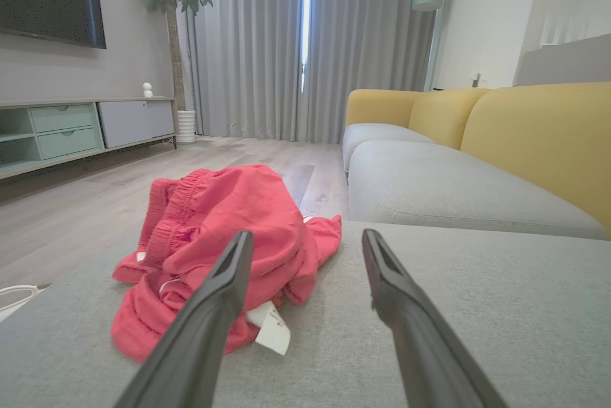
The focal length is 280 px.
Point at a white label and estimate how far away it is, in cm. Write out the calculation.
Pixel: (274, 333)
Edge pixels: (256, 338), (284, 323)
Size in pixels = √((284 − 256)² + (338 − 323)²) = 32 px
Actual size ≈ 2.4 cm
Distance from the camera = focal length × actual size / size in pixels = 280 × 2.4 / 32 = 21.0 cm
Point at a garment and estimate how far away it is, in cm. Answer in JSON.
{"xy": [179, 231], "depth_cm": 23.4}
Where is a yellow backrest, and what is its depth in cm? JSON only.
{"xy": [573, 135], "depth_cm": 79.9}
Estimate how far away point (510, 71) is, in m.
1.645
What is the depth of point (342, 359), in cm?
21.6
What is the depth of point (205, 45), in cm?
344.8
